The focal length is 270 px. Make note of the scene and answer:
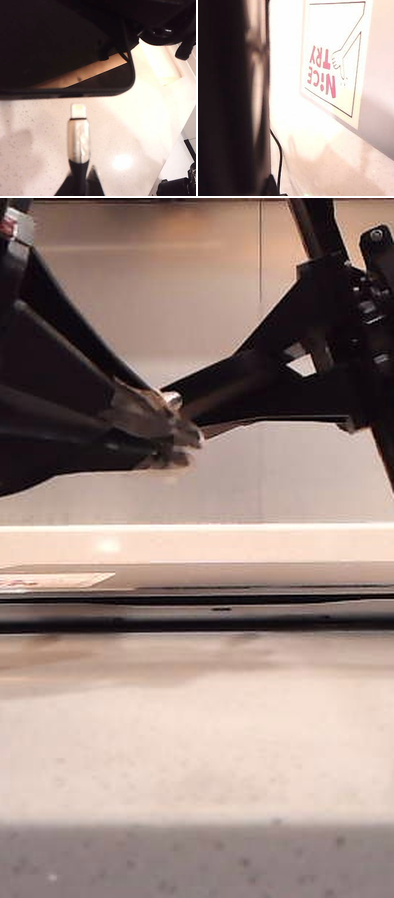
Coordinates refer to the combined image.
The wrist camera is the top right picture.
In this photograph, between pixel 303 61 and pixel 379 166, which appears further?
pixel 303 61

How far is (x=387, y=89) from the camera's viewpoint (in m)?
0.155

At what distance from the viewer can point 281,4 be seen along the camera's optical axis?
35.0 cm

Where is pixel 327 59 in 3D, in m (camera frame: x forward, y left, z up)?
(0.212, -0.025, 0.031)

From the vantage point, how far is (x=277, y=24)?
1.209 feet

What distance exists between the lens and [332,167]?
0.265m

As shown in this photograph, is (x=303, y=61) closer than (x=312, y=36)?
No

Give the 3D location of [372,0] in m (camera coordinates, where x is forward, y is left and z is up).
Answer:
(0.159, -0.045, 0.057)

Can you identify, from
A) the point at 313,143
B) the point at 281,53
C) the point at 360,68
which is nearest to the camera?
the point at 360,68

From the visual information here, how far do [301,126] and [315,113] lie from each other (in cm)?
4.5

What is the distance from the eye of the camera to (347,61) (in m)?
0.188

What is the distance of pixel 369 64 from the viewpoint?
16.7 cm

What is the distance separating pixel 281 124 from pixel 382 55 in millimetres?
256

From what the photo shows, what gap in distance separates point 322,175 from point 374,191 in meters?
0.085

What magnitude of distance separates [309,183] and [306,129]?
0.209 ft

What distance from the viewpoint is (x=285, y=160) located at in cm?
39.5

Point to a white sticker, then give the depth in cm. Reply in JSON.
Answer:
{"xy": [336, 60], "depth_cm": 20.0}

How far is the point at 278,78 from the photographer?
38.3cm
